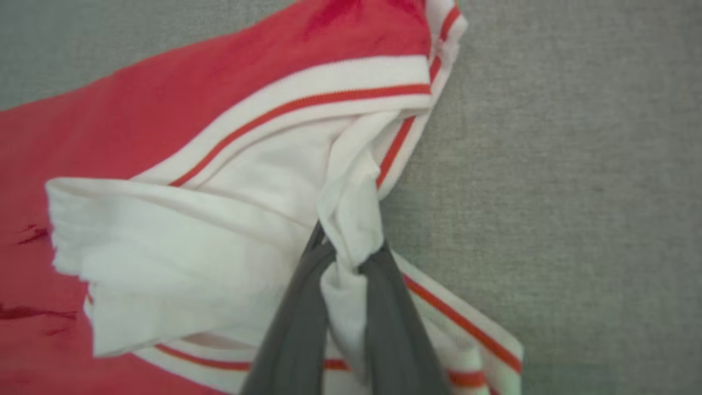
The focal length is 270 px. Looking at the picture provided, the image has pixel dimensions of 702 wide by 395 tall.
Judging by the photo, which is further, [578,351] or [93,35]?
[93,35]

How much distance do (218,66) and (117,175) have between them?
0.065 meters

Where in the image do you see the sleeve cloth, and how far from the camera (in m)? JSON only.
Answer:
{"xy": [351, 220], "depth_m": 0.081}

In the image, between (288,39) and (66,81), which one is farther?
(66,81)

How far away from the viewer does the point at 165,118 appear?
0.111 metres

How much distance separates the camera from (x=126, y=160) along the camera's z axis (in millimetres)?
114

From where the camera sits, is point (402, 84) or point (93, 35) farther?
point (93, 35)

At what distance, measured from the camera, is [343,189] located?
8.5 centimetres

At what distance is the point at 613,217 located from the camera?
0.089 meters

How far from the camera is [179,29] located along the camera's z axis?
0.431 ft

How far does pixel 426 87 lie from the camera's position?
8.7cm

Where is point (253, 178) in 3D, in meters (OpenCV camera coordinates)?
(-0.036, -0.006, 0.099)

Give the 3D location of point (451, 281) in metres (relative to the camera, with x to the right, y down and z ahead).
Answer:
(0.036, 0.031, 0.095)

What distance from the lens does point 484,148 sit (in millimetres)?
98

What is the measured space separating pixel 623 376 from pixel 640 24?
0.421ft

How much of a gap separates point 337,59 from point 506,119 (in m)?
0.065

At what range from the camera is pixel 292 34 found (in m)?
0.098

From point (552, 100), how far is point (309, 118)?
3.47 inches
